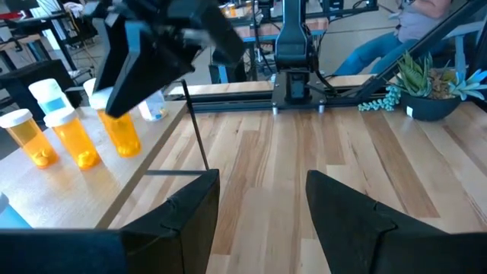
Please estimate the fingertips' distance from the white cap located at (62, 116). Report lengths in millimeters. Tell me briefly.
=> Estimated at 223 millimeters.
